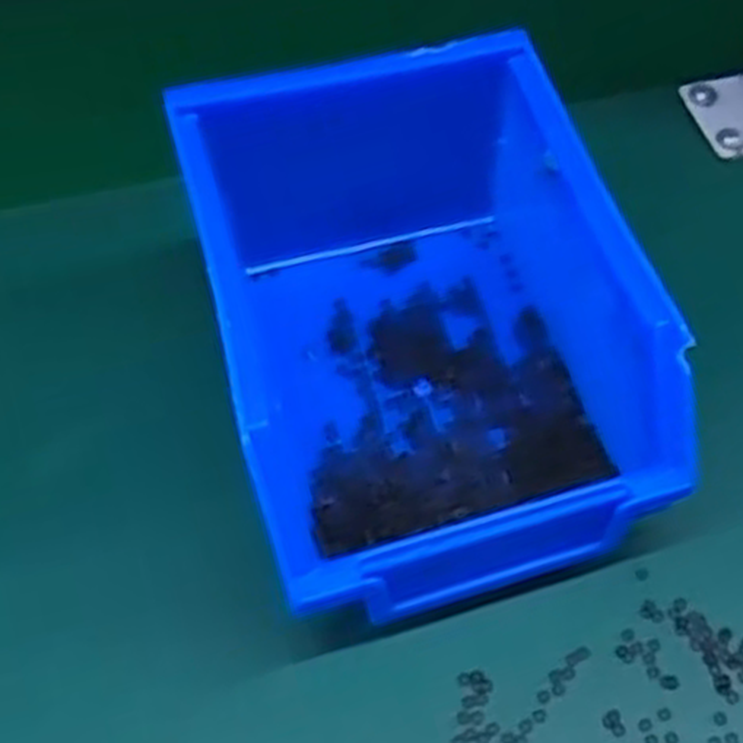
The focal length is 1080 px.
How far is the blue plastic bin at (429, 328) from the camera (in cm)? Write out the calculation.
Endpoints: (389, 53), (510, 585)
Physical size ~ 15.0 cm
Apparent size = sqrt((510 - 389)**2 + (585 - 53)**2) = 546 px
Distance from the camera = focal length * physical size / apparent size = 1080 * 15.0 / 546 = 29.7 cm
